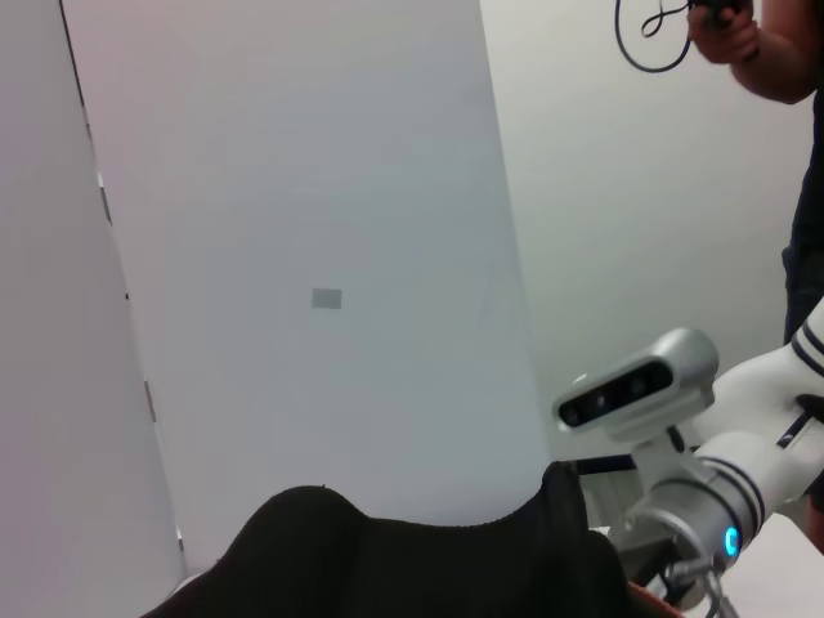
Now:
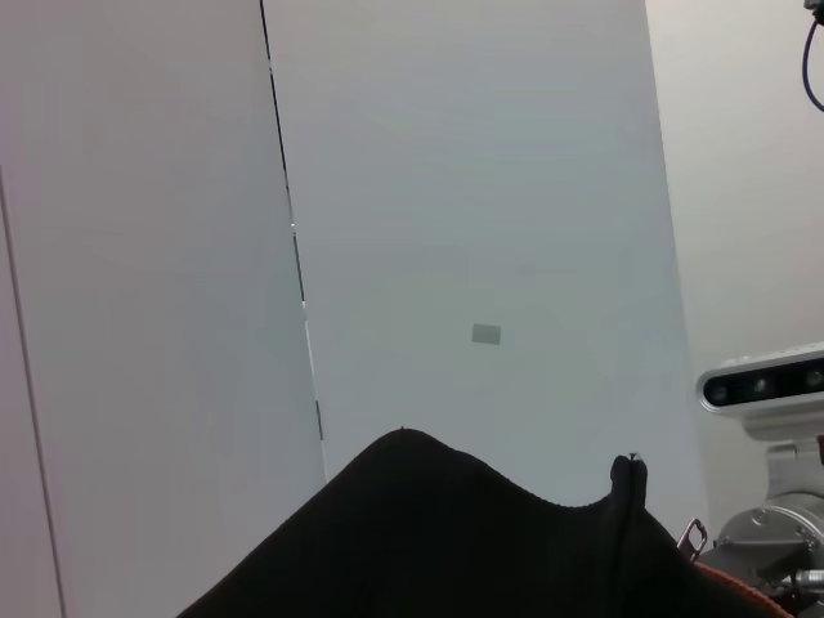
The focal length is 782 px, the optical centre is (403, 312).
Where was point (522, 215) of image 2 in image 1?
[357, 171]
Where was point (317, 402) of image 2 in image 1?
[145, 380]
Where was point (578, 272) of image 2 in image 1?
[417, 230]
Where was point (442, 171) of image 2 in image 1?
[269, 124]
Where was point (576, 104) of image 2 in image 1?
[407, 53]
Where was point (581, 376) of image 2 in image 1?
[424, 336]
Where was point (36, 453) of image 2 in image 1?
out of view
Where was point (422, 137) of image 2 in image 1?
[245, 86]
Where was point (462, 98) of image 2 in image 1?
[287, 43]
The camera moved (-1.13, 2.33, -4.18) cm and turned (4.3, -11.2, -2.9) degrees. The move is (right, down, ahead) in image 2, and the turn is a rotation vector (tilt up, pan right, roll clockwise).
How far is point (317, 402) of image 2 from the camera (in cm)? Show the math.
Match in image 1: (145, 380)
Lens distortion: small
Without the rotation = (145, 380) rotated by (-4.3, 11.2, 2.9) degrees = (300, 427)
Parallax in y = 427 - 402 = 25 px
Pixels from centre = 427 - 312 = 115 px
Depth = (focal length × move down - pixels from centre × move ahead) / parallax = (782 × 2.33 - 115 × (-4.18)) / 25 = (1822.06 - (-480.7)) / 25 = 2302.76 / 25 = 92.1 cm
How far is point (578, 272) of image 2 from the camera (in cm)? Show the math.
Match in image 1: (417, 230)
Lens distortion: small
Without the rotation = (417, 230) rotated by (-4.3, 11.2, 2.9) degrees = (575, 293)
Parallax in y = 293 - 272 = 21 px
Pixels from centre = 293 - 312 = -19 px
Depth = (focal length × move down - pixels from centre × move ahead) / parallax = (782 × 2.33 - (-19) × (-4.18)) / 21 = (1822.06 - 79.42) / 21 = 1742.64 / 21 = 83.0 cm
